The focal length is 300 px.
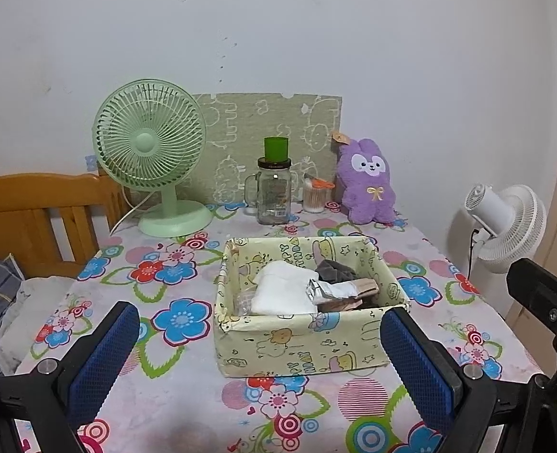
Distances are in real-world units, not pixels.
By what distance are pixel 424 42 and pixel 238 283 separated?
0.791 meters

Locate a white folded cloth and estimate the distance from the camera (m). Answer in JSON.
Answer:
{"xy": [284, 288], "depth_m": 0.326}

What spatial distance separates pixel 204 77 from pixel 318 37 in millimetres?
302

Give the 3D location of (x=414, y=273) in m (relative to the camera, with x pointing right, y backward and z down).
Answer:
(0.246, -0.488, 0.085)

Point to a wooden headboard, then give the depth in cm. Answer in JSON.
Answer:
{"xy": [25, 211], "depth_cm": 66.3}

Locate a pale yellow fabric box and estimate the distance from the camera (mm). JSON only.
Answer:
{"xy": [303, 348], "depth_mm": 275}

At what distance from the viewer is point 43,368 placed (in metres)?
0.058

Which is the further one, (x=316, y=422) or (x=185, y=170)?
(x=185, y=170)

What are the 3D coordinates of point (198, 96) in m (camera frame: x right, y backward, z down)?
(-0.190, -0.648, -0.315)

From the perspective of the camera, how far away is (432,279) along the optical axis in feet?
1.541

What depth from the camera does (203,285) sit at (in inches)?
17.83

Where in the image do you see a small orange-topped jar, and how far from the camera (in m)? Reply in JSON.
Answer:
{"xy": [315, 195], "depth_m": 0.703}

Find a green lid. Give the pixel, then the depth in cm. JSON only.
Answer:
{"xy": [276, 150], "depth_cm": 59.9}

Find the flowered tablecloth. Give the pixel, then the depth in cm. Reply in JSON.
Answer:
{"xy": [183, 427], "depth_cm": 23.3}

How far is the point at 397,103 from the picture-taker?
70.6 centimetres

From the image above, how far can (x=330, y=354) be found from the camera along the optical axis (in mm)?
283

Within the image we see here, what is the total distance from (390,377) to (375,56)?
0.720 metres

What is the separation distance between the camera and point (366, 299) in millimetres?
339

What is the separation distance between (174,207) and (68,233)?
1.330 feet

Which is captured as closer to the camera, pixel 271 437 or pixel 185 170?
pixel 271 437

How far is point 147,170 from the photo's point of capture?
48.7cm

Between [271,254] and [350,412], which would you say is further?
[271,254]

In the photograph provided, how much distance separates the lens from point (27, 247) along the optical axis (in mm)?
710
